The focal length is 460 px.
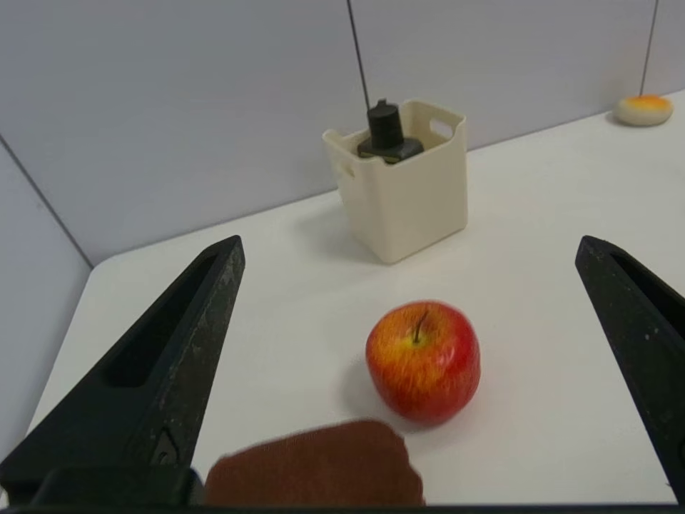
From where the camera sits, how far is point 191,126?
0.55 metres

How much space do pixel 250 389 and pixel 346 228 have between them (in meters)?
0.23

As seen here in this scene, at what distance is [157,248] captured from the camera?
61.1cm

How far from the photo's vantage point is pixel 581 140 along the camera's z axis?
59.0cm

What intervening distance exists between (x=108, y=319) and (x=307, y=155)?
30.2 cm

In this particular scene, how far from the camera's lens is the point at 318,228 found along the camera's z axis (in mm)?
561

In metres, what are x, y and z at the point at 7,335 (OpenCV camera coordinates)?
(-0.304, 0.072, 0.435)

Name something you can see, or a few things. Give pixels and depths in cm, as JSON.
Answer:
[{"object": "brown pouch", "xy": [316, 467], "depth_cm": 24.6}, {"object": "apple", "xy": [422, 361], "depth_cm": 28.7}]

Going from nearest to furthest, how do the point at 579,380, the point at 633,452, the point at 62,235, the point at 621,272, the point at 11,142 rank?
the point at 621,272
the point at 633,452
the point at 579,380
the point at 11,142
the point at 62,235

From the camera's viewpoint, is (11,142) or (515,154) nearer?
(11,142)

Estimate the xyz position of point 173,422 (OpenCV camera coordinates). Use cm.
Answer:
(-2.9, 2.9, 8.2)

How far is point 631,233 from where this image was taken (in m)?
0.43

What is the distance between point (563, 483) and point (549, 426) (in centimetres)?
3.9

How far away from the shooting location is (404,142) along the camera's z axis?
0.45 m

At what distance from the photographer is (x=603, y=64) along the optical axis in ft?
1.97

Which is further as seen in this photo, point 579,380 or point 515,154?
point 515,154

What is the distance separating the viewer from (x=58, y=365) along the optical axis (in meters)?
0.47

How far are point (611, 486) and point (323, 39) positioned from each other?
1.632ft
